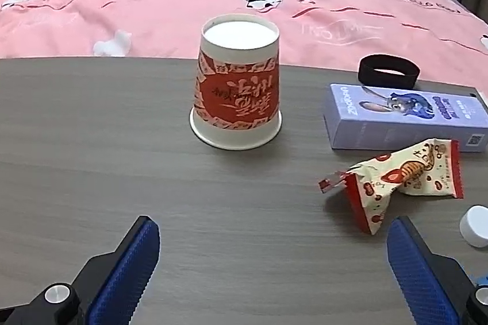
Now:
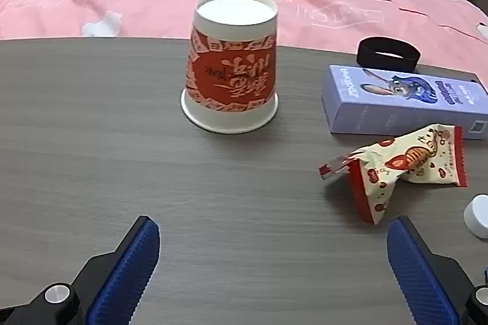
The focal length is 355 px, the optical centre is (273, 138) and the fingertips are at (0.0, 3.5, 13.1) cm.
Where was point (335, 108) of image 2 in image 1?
[335, 125]
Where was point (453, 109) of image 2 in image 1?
[450, 124]
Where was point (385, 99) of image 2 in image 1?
[383, 115]
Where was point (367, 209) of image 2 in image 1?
[364, 221]
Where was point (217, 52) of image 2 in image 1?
[223, 74]
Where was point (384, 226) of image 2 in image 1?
[382, 235]
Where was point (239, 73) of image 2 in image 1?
[244, 93]
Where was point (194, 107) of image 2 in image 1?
[202, 125]
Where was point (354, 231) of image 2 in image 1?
[352, 241]
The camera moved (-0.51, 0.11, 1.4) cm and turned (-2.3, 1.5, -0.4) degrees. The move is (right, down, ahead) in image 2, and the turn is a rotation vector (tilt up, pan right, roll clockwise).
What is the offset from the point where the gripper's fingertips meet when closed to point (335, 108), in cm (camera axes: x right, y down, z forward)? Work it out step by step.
Same point in image 1: (335, 125)
Lens distortion: small
Without the rotation = (335, 125) rotated by (2.3, -1.5, 0.4) degrees = (326, 111)
Shift in x = 326 − 335 = -9 px, too small to triangulate
Estimated depth ≈ 25.0 cm
Right of the camera = (x − centre x) × depth / focal length = (335 − 273) × 25.0 / 355 = 4.4 cm
Down from the camera = (y − centre y) × depth / focal length = (108 − 138) × 25.0 / 355 = -2.1 cm
From the fingertips = (right, down, depth) − fingertips = (4.4, -2.1, 25.0) − (0.0, 3.5, 13.1) = (4.4, -5.6, 11.9) cm
Between the fingers? no
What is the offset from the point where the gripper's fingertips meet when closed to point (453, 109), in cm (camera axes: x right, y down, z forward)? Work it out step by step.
Same point in image 1: (450, 124)
Lens distortion: too large to triangulate
Estimated depth ≈ 25.2 cm
Right of the camera ≈ 14.2 cm
Down from the camera ≈ -2.3 cm
From the fingertips = (right, down, depth) − fingertips = (14.2, -2.3, 25.2) − (0.0, 3.5, 13.1) = (14.2, -5.8, 12.1) cm
Between the fingers? no
